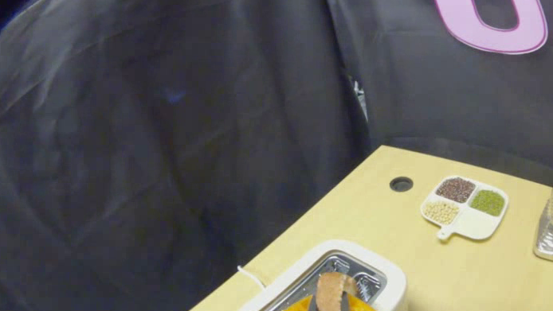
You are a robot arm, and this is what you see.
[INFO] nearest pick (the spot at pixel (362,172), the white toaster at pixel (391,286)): the white toaster at pixel (391,286)
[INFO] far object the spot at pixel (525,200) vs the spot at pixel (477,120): the spot at pixel (477,120)
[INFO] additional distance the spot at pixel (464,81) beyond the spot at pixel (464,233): 203 millimetres
